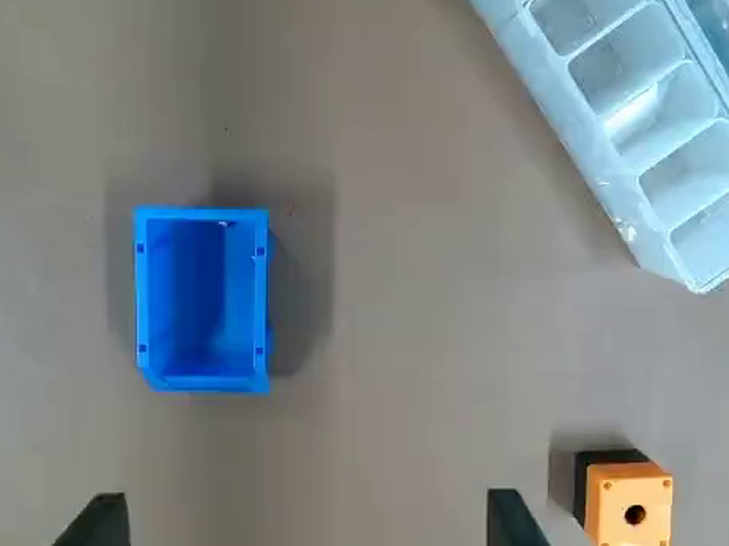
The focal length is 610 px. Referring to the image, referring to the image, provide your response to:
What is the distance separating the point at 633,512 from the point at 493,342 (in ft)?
0.701

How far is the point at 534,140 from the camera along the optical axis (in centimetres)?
59.5

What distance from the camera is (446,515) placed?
2.118 ft

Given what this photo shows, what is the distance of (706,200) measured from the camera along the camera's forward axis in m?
0.518

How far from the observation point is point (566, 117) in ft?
1.810

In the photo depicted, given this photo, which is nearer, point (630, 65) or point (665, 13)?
point (665, 13)

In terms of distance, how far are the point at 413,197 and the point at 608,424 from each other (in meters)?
0.314

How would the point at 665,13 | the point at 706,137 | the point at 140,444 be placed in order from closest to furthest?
the point at 665,13, the point at 706,137, the point at 140,444

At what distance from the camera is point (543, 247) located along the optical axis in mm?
610

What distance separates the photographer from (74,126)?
1.877ft

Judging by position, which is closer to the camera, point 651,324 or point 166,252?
point 166,252

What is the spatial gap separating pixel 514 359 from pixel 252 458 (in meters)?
0.288

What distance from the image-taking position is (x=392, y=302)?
61.1 cm

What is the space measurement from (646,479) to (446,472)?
0.192 m

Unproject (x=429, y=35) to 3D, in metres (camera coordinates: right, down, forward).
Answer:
(0.060, -0.223, 0.576)

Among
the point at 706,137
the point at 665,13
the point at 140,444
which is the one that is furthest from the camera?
the point at 140,444

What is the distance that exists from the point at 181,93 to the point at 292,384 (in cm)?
30.4

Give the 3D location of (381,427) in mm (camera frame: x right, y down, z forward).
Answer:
(18, 160, 629)

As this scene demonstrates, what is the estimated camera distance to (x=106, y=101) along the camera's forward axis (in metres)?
0.570

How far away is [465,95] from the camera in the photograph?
586mm

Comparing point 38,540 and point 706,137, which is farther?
point 38,540

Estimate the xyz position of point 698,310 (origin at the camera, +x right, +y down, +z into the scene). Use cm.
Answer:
(34.0, 3.9, 62.7)

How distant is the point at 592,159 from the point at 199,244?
0.377 m
